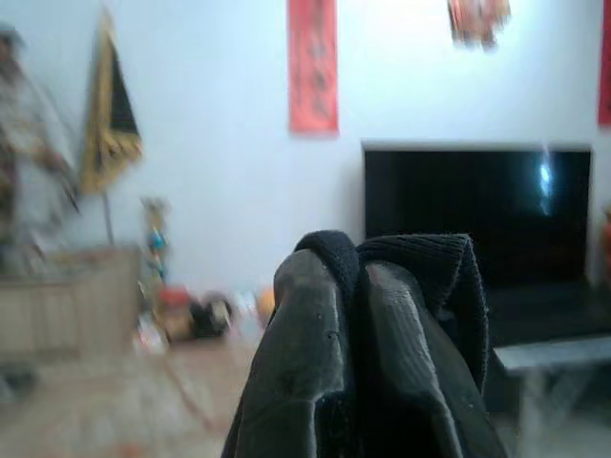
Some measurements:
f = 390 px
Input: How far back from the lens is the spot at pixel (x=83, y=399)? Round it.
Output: around 74 cm
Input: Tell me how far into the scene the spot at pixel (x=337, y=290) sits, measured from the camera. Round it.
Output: around 7 cm
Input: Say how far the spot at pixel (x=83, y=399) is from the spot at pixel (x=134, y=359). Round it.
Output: around 12 cm
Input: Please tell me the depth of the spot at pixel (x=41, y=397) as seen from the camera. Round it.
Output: around 76 cm
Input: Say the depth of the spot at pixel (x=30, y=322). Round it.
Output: around 85 cm
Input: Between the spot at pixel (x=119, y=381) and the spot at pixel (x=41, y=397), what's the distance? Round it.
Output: around 15 cm
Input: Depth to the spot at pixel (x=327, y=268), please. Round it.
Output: around 8 cm
